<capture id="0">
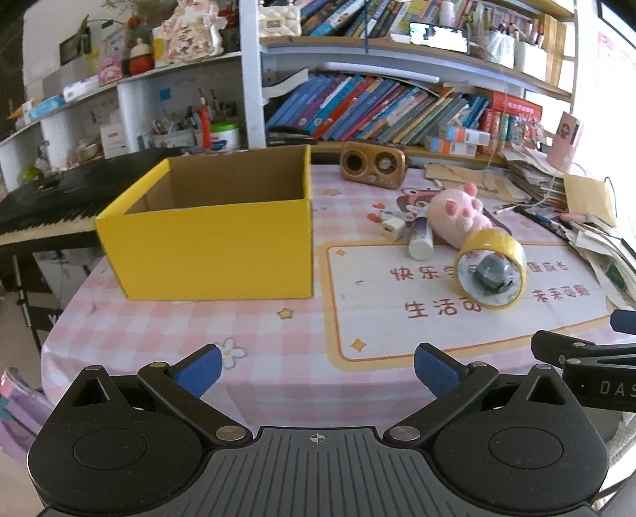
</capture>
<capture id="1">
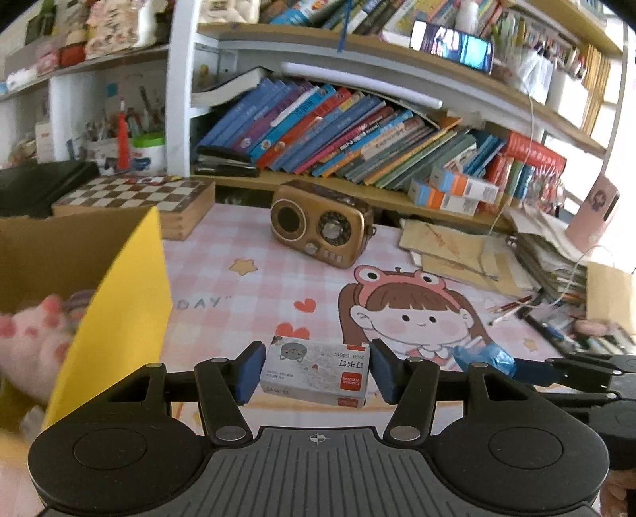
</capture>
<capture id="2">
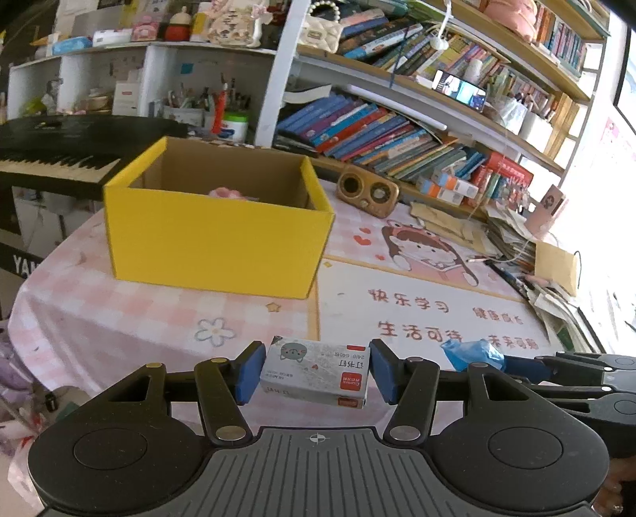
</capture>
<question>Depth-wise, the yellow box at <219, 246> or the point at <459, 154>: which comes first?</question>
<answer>yellow box at <219, 246></answer>
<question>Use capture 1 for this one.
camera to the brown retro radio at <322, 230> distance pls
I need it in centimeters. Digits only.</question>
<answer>37</answer>
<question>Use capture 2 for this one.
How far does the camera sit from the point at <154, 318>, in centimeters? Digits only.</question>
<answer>27</answer>
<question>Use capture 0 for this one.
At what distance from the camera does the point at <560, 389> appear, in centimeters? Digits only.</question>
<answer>6</answer>
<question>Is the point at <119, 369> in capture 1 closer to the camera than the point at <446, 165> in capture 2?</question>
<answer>yep</answer>
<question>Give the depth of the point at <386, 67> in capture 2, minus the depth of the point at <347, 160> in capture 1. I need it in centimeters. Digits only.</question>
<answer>8</answer>
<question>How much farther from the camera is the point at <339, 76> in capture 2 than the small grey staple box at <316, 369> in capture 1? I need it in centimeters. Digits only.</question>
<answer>66</answer>
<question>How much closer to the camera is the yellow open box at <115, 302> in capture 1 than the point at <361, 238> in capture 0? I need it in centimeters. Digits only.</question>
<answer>28</answer>
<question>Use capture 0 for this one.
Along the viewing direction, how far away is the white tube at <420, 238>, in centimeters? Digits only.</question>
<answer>37</answer>
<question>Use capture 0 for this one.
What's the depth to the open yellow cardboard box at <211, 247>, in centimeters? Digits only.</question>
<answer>28</answer>
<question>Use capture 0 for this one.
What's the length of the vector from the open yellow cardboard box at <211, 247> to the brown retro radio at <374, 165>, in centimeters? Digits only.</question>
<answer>40</answer>
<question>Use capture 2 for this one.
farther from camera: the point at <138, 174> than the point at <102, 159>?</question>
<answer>nope</answer>
